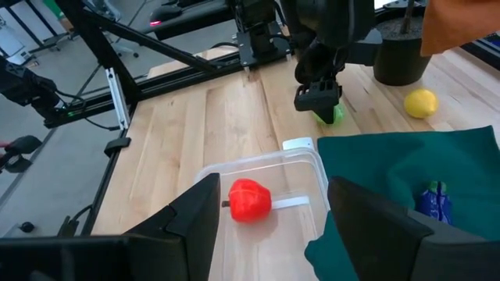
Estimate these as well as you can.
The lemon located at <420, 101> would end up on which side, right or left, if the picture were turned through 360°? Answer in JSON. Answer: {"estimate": "right"}
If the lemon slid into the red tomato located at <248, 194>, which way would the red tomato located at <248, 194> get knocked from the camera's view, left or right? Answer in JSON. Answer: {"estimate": "left"}
